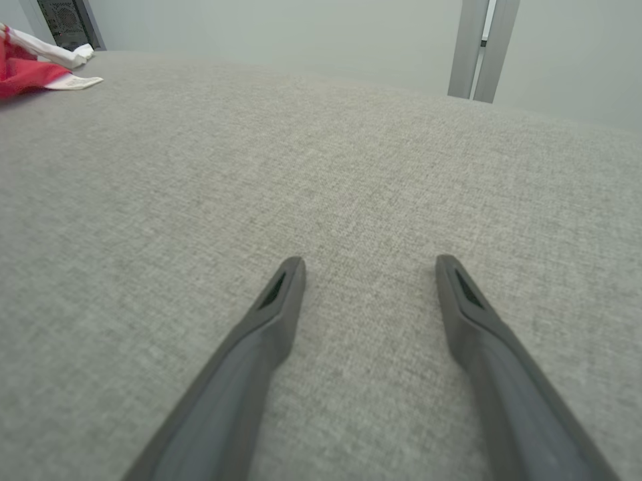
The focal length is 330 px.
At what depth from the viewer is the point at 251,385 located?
0.070 m

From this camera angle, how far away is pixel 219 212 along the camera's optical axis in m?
0.133

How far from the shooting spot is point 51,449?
7.7 centimetres

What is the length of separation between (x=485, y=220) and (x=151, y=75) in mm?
287

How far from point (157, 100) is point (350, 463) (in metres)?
0.247

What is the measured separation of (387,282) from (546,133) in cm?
15.4

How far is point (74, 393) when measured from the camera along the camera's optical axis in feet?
0.283

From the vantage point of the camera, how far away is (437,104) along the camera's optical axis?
0.219m

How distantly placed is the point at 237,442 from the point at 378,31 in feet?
2.089

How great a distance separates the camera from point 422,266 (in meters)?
0.105

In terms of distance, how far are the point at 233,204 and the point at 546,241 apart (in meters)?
0.120

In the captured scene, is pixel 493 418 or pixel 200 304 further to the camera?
pixel 200 304

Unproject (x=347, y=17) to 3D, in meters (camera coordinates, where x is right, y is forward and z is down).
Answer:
(0.046, 0.565, -0.389)

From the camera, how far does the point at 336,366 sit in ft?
0.276

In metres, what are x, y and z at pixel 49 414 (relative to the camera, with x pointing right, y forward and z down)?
(-0.065, 0.083, 0.042)

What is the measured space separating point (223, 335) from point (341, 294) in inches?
1.37

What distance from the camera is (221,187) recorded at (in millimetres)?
146

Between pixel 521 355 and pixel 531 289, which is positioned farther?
pixel 531 289

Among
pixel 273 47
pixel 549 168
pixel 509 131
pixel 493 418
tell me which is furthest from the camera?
pixel 273 47

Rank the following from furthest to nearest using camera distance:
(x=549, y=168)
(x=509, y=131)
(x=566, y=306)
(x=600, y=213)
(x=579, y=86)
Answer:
1. (x=579, y=86)
2. (x=509, y=131)
3. (x=549, y=168)
4. (x=600, y=213)
5. (x=566, y=306)

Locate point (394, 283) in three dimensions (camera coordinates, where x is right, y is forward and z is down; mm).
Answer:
(23, 101, 14)

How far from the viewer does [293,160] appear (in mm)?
160

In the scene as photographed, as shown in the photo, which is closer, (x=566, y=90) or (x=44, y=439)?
(x=44, y=439)
